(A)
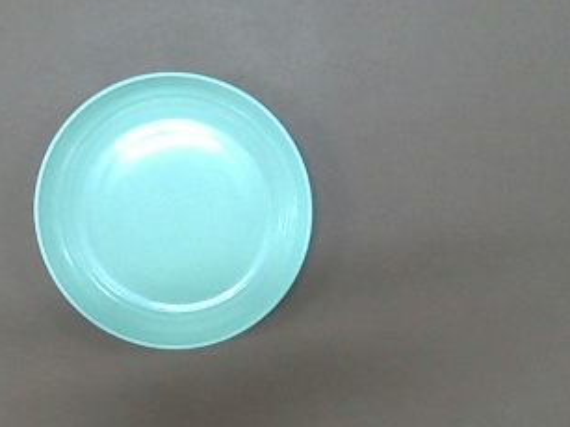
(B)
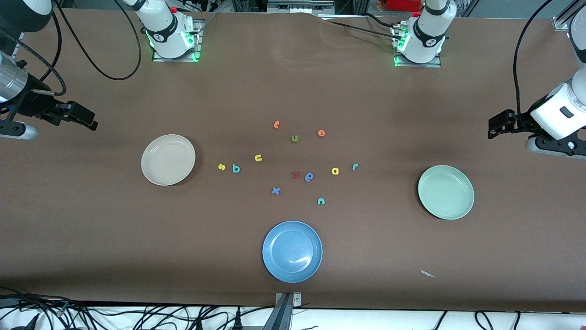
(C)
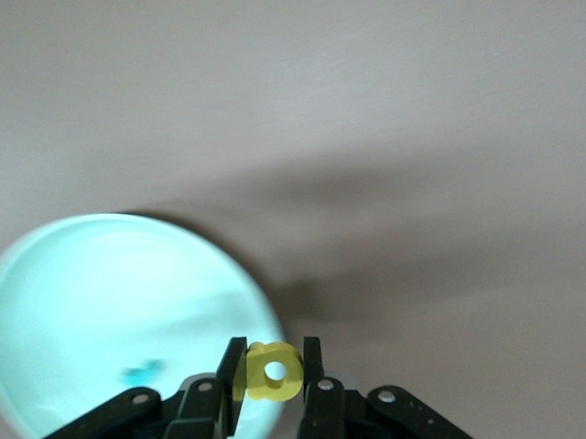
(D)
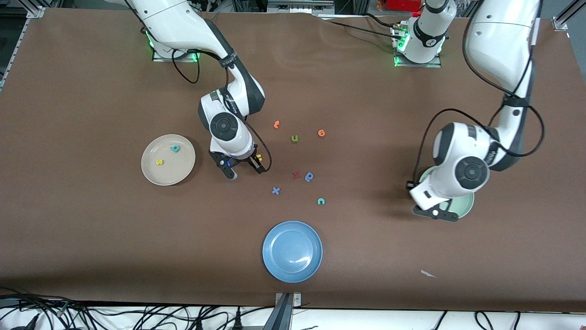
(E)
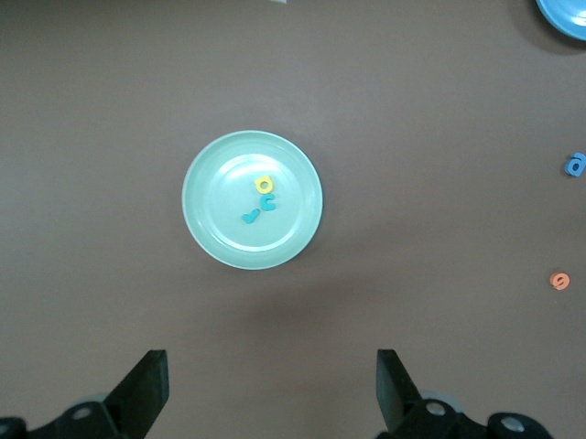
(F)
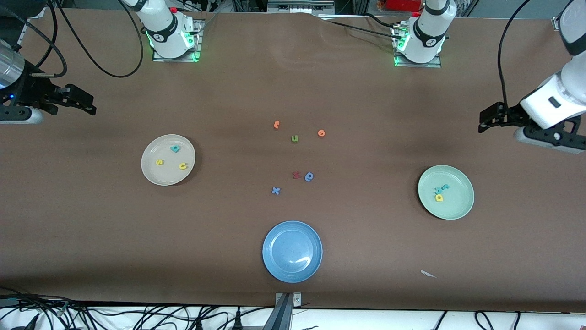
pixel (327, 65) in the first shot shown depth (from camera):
53.1 centimeters
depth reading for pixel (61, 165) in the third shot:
22.6 centimeters
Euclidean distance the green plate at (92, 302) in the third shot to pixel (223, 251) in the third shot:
9.6 centimeters
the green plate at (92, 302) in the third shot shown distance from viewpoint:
23.7 centimeters
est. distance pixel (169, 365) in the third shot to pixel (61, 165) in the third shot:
15.0 centimeters
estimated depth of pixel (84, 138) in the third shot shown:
22.1 centimeters
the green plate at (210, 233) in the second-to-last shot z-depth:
51.7 centimeters
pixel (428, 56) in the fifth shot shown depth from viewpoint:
50.8 centimeters
